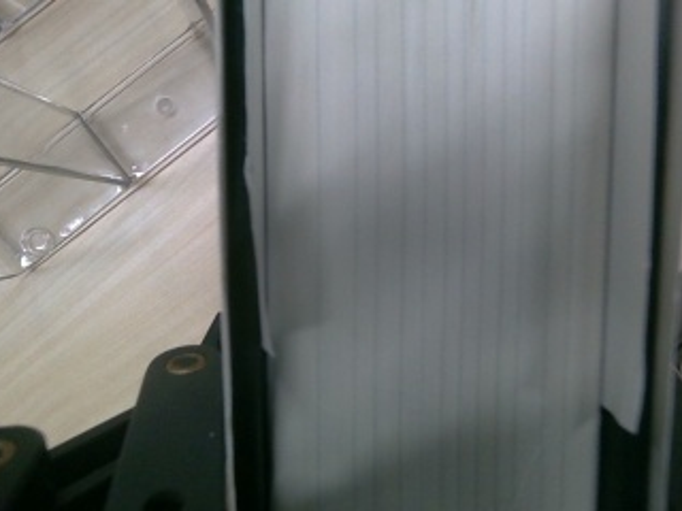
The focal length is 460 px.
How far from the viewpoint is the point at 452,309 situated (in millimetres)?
60

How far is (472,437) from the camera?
6.2cm

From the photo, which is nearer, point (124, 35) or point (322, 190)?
point (322, 190)

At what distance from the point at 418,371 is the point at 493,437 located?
1.4 cm

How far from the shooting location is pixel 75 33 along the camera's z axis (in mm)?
235

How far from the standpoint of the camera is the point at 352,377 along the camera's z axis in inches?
2.39

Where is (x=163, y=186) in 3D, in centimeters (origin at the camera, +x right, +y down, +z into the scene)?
(-9.5, -3.7, 24.6)

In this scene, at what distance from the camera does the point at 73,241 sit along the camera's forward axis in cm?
24.4

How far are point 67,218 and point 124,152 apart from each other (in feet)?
0.153

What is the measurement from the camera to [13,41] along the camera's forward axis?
23.3 centimetres

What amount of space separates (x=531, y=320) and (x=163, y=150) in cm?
22.9

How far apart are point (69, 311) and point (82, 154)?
0.085 metres

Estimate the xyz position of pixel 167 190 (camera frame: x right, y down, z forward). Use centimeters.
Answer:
(-9.3, -3.5, 24.6)

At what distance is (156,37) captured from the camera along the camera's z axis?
0.239 metres

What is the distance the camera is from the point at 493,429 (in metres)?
0.062

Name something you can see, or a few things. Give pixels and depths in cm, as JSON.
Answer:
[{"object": "rack", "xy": [20, 139], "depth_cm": 23.7}]

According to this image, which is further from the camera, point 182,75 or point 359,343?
point 182,75
